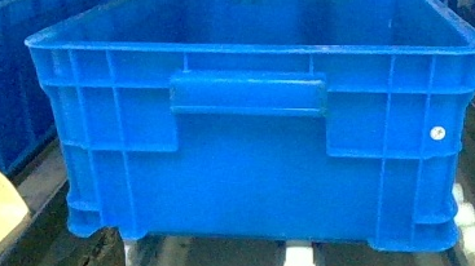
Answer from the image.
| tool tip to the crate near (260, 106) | 24.3 centimetres. |
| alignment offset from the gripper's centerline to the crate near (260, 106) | 2.6 centimetres left and 8.8 centimetres down. |
